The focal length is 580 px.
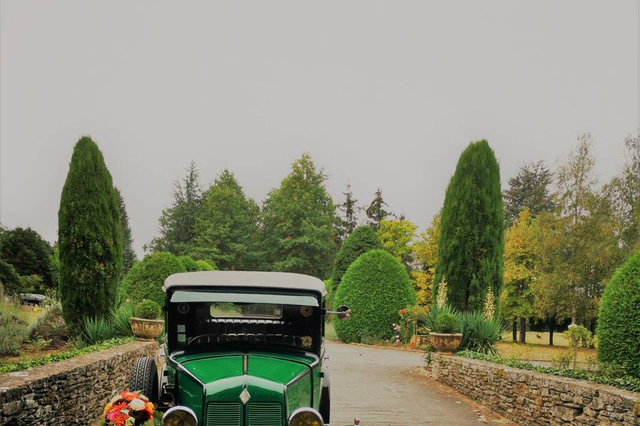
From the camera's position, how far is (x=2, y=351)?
11.5m

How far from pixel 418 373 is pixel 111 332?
7000 mm

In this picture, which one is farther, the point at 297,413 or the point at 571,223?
the point at 571,223

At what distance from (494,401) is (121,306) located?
339 inches

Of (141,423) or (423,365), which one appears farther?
(423,365)

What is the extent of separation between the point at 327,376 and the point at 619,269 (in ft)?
14.5

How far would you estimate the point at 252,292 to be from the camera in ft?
18.3

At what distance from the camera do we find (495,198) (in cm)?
1712

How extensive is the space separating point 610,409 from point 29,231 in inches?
1440

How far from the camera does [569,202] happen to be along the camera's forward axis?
3020 cm

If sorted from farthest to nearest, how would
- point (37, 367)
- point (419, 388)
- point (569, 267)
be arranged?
1. point (569, 267)
2. point (419, 388)
3. point (37, 367)

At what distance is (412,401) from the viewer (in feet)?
32.4

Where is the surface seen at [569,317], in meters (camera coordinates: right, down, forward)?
(13.04, 5.46, 30.19)

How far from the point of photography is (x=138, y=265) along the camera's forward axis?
17.4m

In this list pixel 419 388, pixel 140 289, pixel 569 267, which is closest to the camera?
pixel 419 388

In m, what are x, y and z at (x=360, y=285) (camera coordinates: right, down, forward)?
(1.45, 2.63, 20.77)

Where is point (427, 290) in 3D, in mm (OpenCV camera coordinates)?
(6754, 4872, 36156)

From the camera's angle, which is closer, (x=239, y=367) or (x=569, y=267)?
(x=239, y=367)

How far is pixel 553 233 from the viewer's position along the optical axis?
29734 mm

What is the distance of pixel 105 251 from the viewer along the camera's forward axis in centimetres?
1323

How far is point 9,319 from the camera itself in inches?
565

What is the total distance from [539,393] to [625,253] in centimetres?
2311

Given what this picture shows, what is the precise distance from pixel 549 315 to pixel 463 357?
20.7 m
